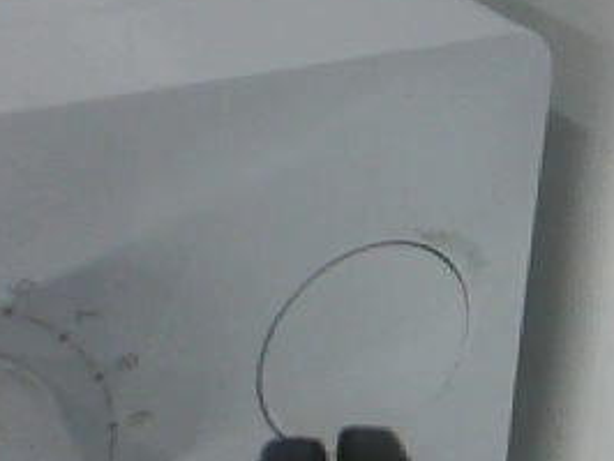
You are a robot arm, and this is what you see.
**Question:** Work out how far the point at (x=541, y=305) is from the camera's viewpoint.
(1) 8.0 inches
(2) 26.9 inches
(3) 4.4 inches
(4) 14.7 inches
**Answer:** 1

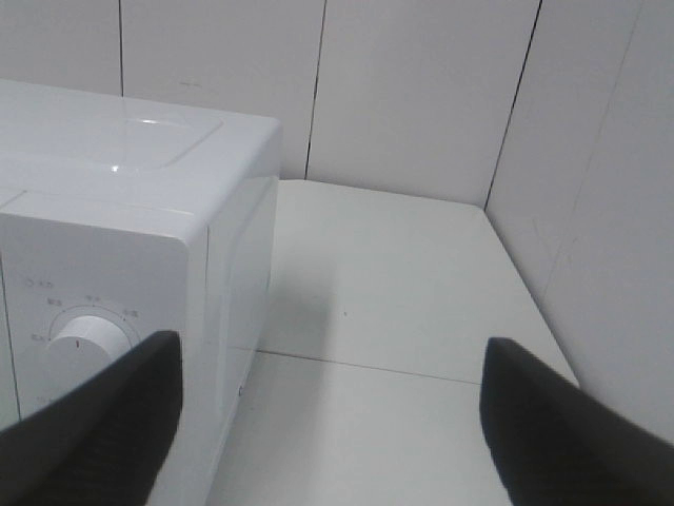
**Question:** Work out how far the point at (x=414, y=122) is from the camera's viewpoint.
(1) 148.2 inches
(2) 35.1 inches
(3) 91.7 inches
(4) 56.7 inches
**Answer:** 2

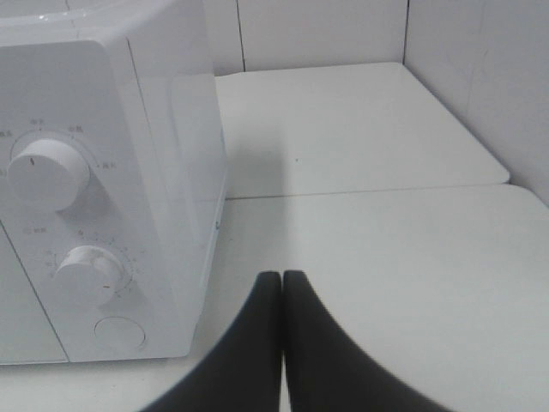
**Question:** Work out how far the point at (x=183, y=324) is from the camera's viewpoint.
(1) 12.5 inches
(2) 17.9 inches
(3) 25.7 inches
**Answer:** 1

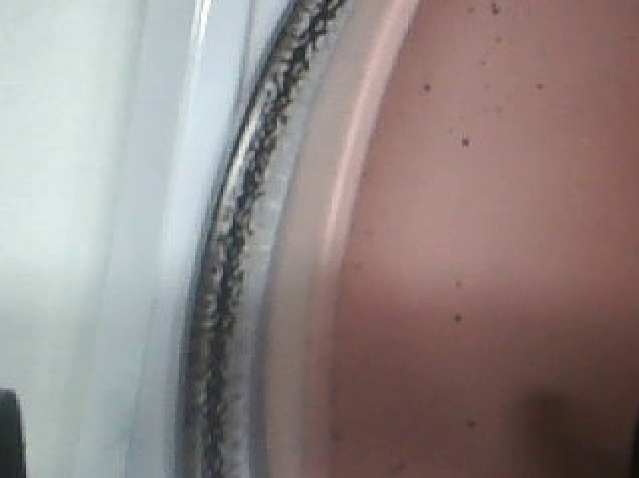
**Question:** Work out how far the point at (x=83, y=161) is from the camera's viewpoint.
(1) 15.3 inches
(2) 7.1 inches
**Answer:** 2

